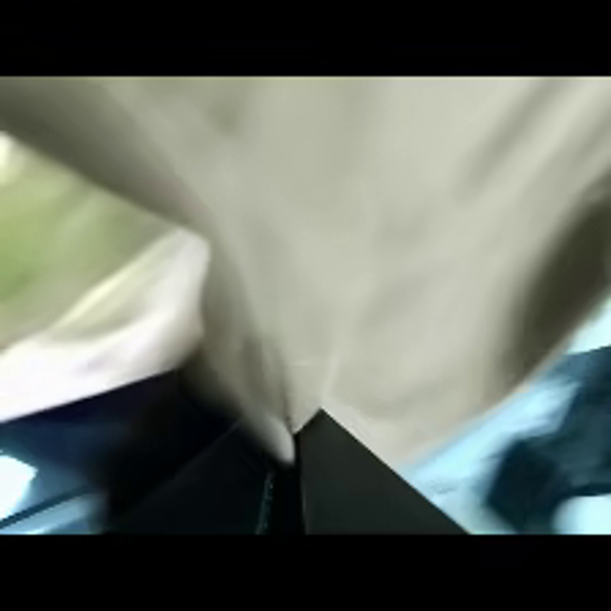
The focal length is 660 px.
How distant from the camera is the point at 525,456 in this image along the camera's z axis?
65.6cm

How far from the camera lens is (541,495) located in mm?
630

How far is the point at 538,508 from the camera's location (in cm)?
62.7

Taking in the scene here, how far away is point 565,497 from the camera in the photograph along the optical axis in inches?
24.58

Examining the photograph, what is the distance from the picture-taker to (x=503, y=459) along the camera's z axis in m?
0.66

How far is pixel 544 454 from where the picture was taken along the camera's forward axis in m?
0.66

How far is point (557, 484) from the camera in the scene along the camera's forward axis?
2.073 feet
